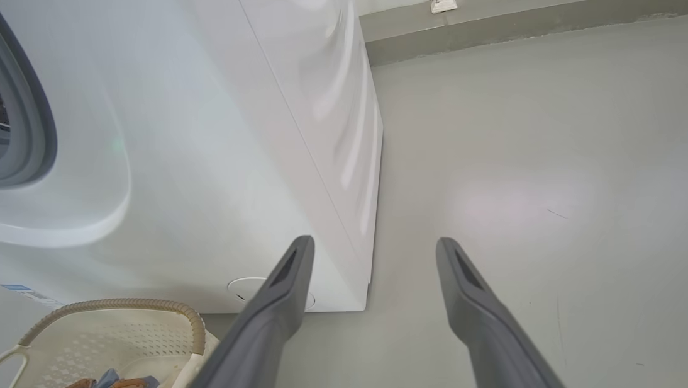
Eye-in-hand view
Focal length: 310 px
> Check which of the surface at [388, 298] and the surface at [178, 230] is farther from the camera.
The surface at [388, 298].
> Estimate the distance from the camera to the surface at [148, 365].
464 millimetres.
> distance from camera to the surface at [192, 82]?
173 millimetres.
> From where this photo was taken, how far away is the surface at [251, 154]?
208 millimetres.
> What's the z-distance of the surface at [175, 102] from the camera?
184 millimetres.
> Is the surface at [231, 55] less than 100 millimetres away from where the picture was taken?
No.
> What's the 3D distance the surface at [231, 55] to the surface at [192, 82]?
26 millimetres.
